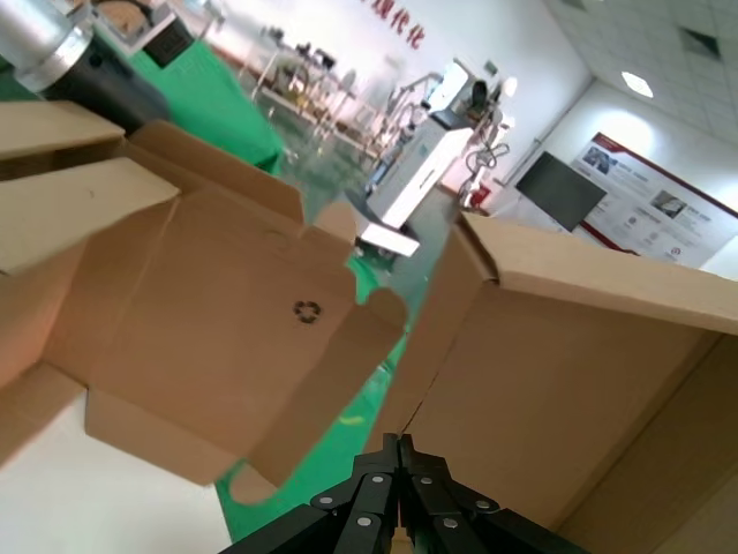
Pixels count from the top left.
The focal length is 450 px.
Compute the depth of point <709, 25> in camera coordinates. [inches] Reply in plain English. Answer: Measured from the camera, point <709, 25> is 170.7 inches away.
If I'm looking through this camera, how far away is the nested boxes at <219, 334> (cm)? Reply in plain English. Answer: The nested boxes at <219, 334> is at a depth of 42.7 centimetres.
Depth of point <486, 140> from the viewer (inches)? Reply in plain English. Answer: Looking through the camera, point <486, 140> is about 121.3 inches away.
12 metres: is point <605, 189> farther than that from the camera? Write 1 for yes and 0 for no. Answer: 0
